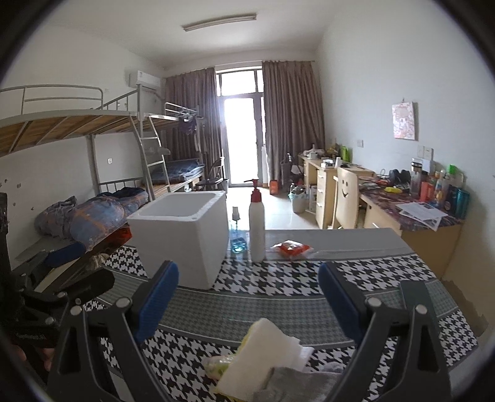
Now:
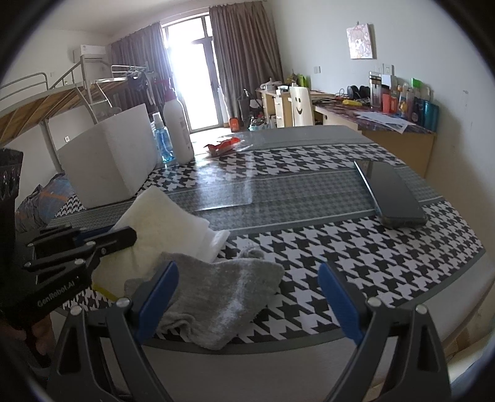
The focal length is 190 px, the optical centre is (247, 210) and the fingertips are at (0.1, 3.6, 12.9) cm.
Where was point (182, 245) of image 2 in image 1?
[283, 358]
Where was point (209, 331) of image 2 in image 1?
out of view
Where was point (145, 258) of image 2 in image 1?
[261, 371]
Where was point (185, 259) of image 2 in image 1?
[289, 371]
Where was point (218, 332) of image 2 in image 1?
out of view
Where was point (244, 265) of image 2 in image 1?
[331, 376]
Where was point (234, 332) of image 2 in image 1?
out of view
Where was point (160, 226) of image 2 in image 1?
[270, 346]
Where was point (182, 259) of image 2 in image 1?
[286, 371]
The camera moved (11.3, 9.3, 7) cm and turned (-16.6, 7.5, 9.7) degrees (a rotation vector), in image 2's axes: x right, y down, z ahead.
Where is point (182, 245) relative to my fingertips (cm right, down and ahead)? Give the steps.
Match in image 1: (283, 358)
Lens distortion: too large to triangulate
Depth by eye ≈ 17.5 cm
Right of the camera ≈ -6.3 cm
Down from the camera ≈ 3.4 cm
Offset = (right, down, depth) - fingertips = (-6.3, 3.4, 17.5) - (0.1, 3.6, 12.9) = (-6.4, -0.2, 4.6) cm
Between the fingers? no
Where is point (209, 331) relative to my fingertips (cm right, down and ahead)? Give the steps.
Match in image 1: out of view, so can't triangulate
Depth by eye ≈ 12.0 cm
Right of the camera ≈ -2.9 cm
Down from the camera ≈ 9.1 cm
Offset = (right, down, depth) - fingertips = (-2.9, 9.1, 12.0) - (0.1, 3.6, 12.9) = (-3.0, 5.5, -0.9) cm
Between the fingers? no
